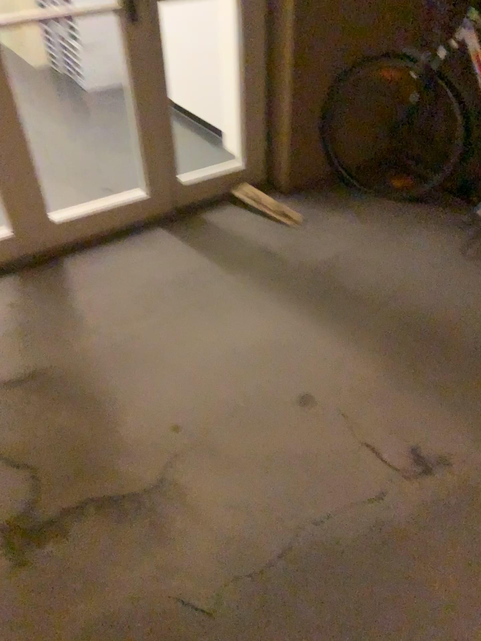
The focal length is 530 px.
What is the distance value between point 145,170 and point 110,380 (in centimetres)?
111

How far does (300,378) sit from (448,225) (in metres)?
1.42

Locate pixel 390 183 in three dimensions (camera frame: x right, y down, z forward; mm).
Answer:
(751, -650, 2645)

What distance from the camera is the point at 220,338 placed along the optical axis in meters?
1.91

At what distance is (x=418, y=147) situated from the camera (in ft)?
9.88

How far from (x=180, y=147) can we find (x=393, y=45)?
1390 mm

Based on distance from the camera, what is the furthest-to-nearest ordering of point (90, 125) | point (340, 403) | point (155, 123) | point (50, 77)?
point (50, 77), point (90, 125), point (155, 123), point (340, 403)

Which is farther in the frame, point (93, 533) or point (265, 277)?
point (265, 277)

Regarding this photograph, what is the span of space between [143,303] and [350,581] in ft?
4.02

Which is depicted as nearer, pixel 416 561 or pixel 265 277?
pixel 416 561

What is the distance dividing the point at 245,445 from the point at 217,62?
2.52 m

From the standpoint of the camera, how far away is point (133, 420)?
1.68 metres

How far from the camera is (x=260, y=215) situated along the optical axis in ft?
8.44

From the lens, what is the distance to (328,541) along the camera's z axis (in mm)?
1357

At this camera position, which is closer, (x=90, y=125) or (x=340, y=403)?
(x=340, y=403)

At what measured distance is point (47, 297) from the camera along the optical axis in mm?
2176

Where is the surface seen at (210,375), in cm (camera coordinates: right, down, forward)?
(-10, 21, 179)

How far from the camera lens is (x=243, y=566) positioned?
1325 millimetres

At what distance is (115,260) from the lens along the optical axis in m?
2.27

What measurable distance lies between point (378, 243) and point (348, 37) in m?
0.96

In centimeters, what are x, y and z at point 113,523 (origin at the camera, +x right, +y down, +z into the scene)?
(-34, 56, 142)

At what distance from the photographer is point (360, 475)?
4.91ft

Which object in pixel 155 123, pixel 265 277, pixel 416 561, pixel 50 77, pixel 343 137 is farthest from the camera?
pixel 50 77
